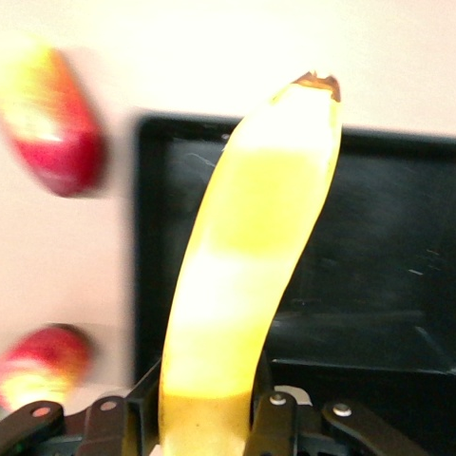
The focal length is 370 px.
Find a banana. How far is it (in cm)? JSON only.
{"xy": [243, 275], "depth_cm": 11.0}
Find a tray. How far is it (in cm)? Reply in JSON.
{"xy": [404, 247], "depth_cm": 33.9}
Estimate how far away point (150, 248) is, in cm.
29.1
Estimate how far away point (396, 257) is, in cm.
34.2
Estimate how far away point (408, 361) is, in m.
0.37
